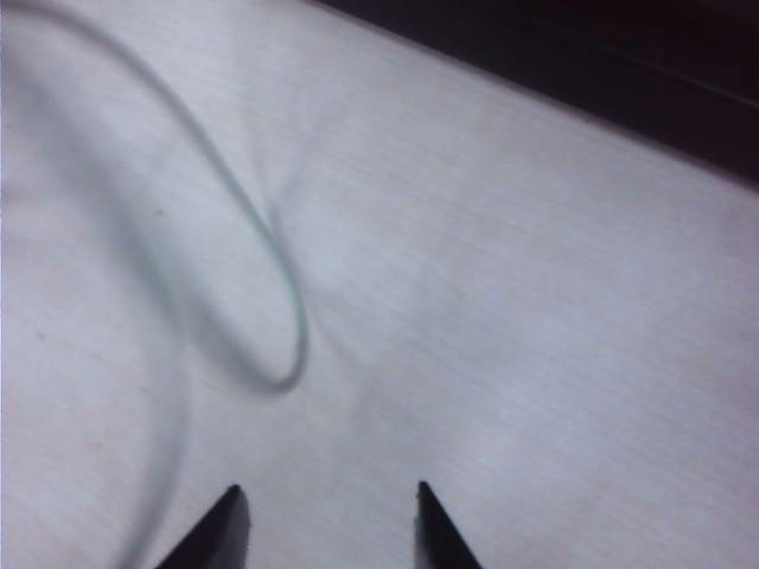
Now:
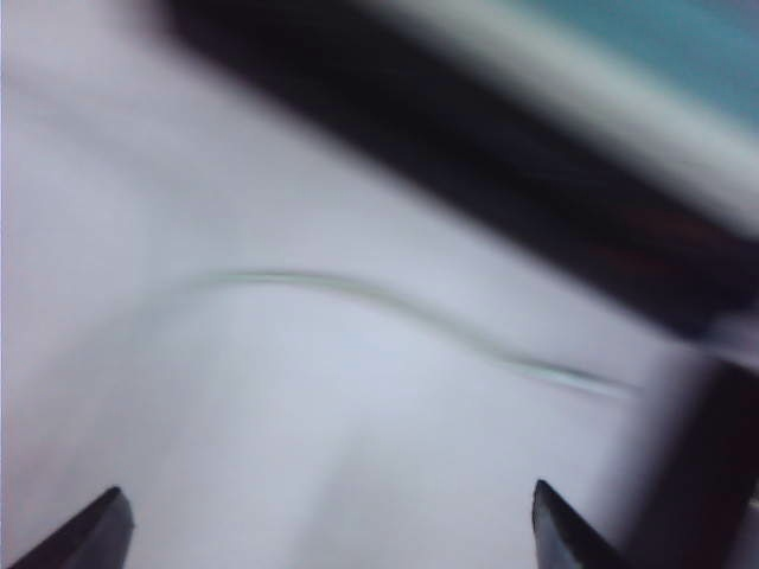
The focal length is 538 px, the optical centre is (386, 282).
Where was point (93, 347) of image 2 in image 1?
[222, 353]
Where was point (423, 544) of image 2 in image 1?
out of view
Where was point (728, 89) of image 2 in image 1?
out of view
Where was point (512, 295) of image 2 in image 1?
out of view
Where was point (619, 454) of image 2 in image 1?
out of view
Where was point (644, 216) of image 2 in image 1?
out of view
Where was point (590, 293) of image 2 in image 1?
out of view
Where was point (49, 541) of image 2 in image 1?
on the gripper
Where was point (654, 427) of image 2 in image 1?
out of view
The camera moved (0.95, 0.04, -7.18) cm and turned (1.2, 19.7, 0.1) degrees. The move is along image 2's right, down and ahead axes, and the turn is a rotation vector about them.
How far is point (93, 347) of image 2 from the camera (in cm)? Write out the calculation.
Match in image 1: (222, 353)
Lens distortion: small
Without the rotation = (222, 353) rotated by (-1.2, -19.7, -0.1) degrees = (-15, 380)
Disparity in x = -15 - 93 = -108 px
Pixels from centre = -15 - 386 = -401 px
Depth = (focal length * move right - pixels from centre * move ahead) / disparity = (538 * 0.95 - (-401) * (-7.18)) / (-108) = (511.1 - 2879.18) / (-108) = -2368.08 / (-108) = 21.9 cm
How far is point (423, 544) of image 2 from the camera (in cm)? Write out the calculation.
Match in image 1: out of view, so can't triangulate
Depth by eye ~ 22.6 cm
